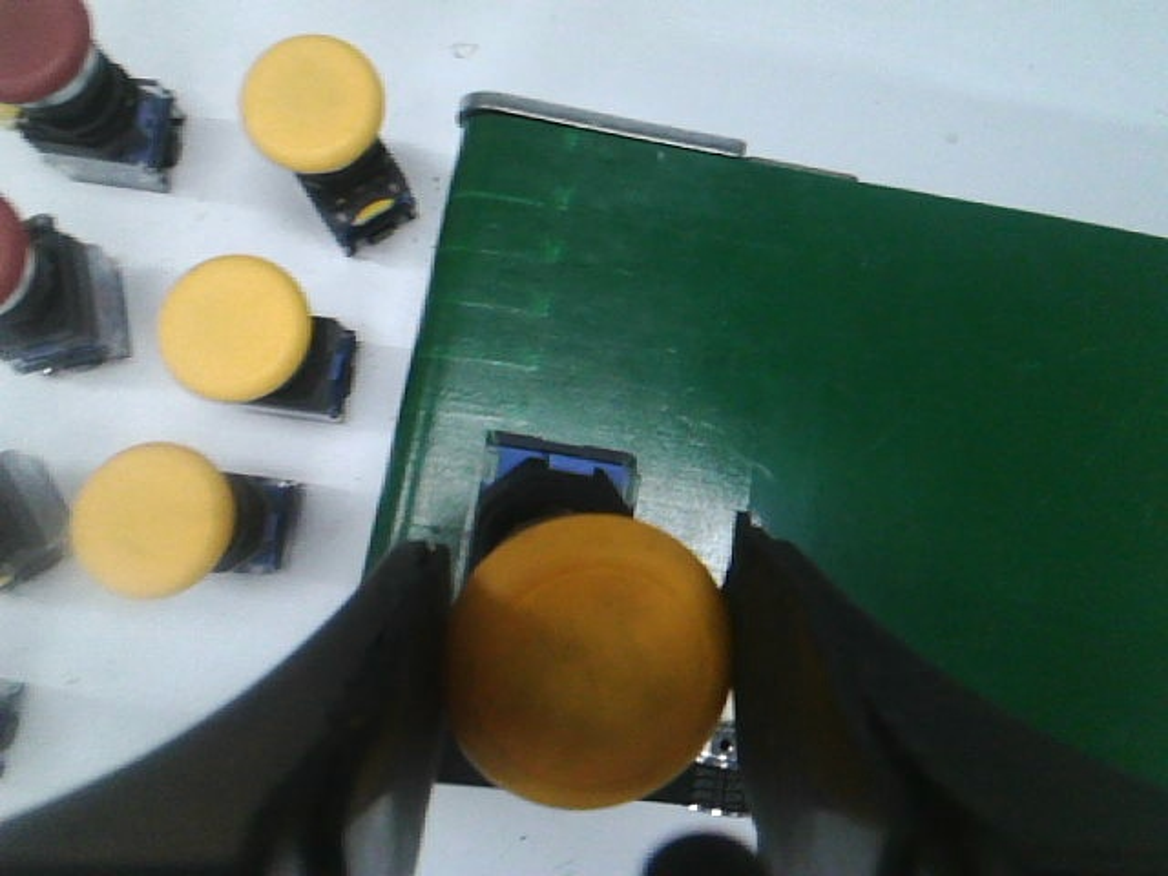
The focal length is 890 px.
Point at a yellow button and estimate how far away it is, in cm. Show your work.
Pixel: (156, 510)
Endpoints: (99, 467), (207, 574)
Span in pixels = √((207 − 99)² + (574 − 467)²) = 152 px
Physical span ≈ 3.8 cm
Distance from the camera = focal length × physical span ÷ span in pixels = 890 × 3.8 ÷ 152 = 22.2 cm
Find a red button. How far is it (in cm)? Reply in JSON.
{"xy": [46, 37], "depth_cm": 23.9}
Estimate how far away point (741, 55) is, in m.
0.332
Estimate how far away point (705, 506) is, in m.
0.236
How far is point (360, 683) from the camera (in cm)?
8.5
